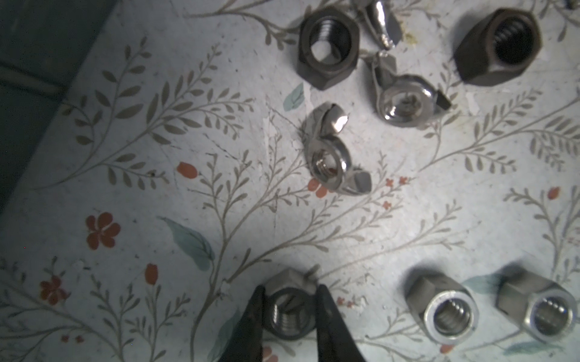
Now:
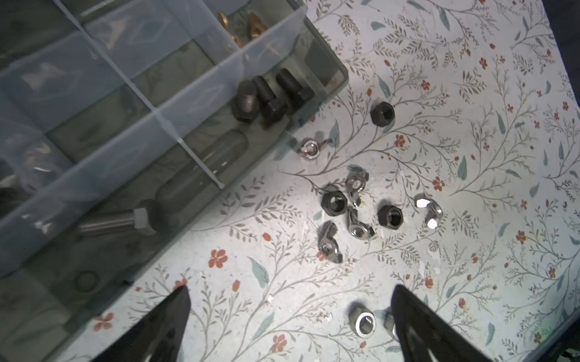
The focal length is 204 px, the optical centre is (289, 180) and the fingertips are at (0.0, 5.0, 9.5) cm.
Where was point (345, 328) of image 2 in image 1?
[402, 322]
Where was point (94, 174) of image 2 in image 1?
out of view
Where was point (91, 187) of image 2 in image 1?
out of view
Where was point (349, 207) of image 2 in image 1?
[372, 54]
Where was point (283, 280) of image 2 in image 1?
[243, 249]
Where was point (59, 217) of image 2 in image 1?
out of view
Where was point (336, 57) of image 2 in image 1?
out of view
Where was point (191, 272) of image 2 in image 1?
[62, 264]
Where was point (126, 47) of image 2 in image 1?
out of view
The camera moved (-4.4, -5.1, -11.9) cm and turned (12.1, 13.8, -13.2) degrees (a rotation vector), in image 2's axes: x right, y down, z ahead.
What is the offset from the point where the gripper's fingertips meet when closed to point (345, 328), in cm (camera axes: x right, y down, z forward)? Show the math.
In image 1: (402, 322)
Lens distortion: small
Corrected for the turn = (402, 322) rotated by (-12.1, -13.8, 13.2) degrees = (317, 401)
Parallax in y = 401 - 328 = 73 px
Pixels from centre = 401 - 180 = 221 px
Depth = (focal length * move down - pixels from centre * move ahead) / parallax = (204 * (-5.1) - 221 * (-11.9)) / 73 = (-1040.4 - (-2629.9)) / 73 = 1589.5 / 73 = 21.8 cm
Right of the camera ~ 6.0 cm
Down from the camera ~ 14.9 cm
From the fingertips = (right, down, depth) - fingertips = (6.0, 14.9, 21.8) - (0.0, 5.0, 9.5) = (6.0, 9.9, 12.3) cm
Would the fingertips close on that exact spot? no
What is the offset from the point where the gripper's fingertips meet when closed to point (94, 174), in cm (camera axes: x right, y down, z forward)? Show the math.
In image 1: out of view, so can't triangulate
Estimated depth ~ 13.1 cm
Right of the camera = (x - centre x) * depth / focal length = (94 - 289) * 13.1 / 204 = -12.5 cm
Down from the camera = (y - centre y) * depth / focal length = (174 - 180) * 13.1 / 204 = -0.4 cm
From the fingertips = (right, down, depth) - fingertips = (-12.5, -0.4, 13.1) - (0.0, 5.0, 9.5) = (-12.5, -5.4, 3.6) cm
Would the fingertips close on that exact spot? no
